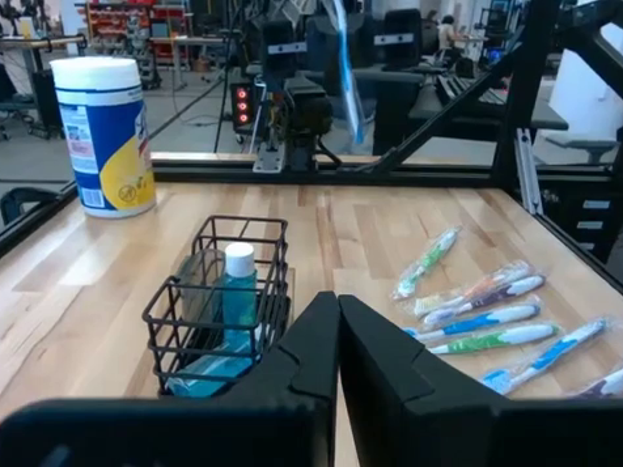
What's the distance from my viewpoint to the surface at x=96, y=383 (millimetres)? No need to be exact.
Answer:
346
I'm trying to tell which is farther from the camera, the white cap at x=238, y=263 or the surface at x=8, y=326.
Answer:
surface at x=8, y=326
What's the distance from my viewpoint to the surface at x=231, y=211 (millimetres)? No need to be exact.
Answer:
655
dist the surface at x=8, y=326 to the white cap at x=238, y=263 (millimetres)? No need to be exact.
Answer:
253
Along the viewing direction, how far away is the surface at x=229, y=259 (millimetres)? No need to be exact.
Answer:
342
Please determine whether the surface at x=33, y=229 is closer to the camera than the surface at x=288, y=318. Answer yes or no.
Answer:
No.
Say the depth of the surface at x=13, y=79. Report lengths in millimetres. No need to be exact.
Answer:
3725
